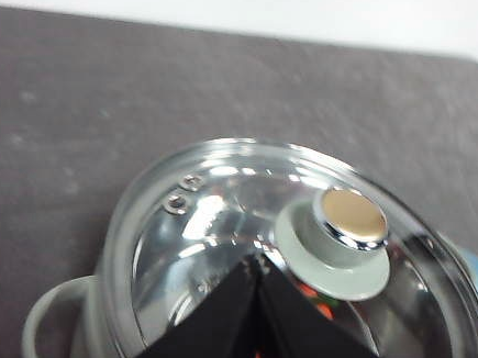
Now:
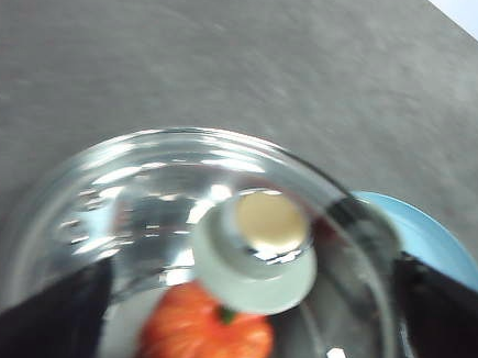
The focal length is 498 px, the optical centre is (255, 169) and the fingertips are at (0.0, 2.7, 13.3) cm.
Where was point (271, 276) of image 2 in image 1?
[349, 266]
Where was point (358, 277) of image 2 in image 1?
[426, 305]
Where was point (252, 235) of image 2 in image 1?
[337, 223]
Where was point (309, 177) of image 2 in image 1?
[387, 205]
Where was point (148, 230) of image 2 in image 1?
[232, 234]
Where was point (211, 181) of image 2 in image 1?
[290, 200]
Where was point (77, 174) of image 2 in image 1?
[181, 166]
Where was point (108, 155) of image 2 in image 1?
[209, 153]
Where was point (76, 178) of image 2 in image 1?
[180, 169]
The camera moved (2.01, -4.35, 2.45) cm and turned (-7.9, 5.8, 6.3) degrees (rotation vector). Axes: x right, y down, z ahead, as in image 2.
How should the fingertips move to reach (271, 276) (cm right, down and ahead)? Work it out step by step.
Match in image 1: (349, 266)
Lens distortion: small
Corrected for the turn = (349, 266) rotated by (7.9, -5.8, -6.3) degrees = (303, 188)
Shift in y = 188 - 276 = -88 px
Pixels from centre = 188 - 169 = 19 px
Depth = (focal length * move down - pixels from centre * move ahead) / shift = (498 * (-4.35) - 19 * 2.45) / (-88) = (-2166.3 - 46.55) / (-88) = -2212.85 / (-88) = 25.1 cm
Right of the camera = (x - centre x) * depth / focal length = (271 - 255) * 25.1 / 498 = 0.8 cm
Down from the camera = (y - centre y) * depth / focal length = (276 - 169) * 25.1 / 498 = 5.4 cm
From the fingertips = (right, down, depth) - fingertips = (0.8, 5.4, 25.1) - (0.0, 2.7, 13.3) = (0.8, 2.7, 11.8) cm
Is that point where the fingertips would close? no
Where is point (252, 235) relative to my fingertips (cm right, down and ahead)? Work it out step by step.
Match in image 1: (337, 223)
Lens distortion: small
Corrected for the turn = (337, 223) rotated by (7.9, -5.8, -6.3) degrees = (287, 148)
Shift in y = 148 - 235 = -87 px
Pixels from centre = 148 - 169 = -21 px
Depth = (focal length * move down - pixels from centre * move ahead) / shift = (498 * (-4.35) - (-21) * 2.45) / (-87) = (-2166.3 - (-51.45)) / (-87) = -2114.85 / (-87) = 24.3 cm
Right of the camera = (x - centre x) * depth / focal length = (252 - 255) * 24.3 / 498 = -0.1 cm
Down from the camera = (y - centre y) * depth / focal length = (235 - 169) * 24.3 / 498 = 3.2 cm
From the fingertips = (right, down, depth) - fingertips = (-0.1, 3.2, 24.3) - (0.0, 2.7, 13.3) = (-0.1, 0.5, 11.0) cm
Is that point where the fingertips would close? no
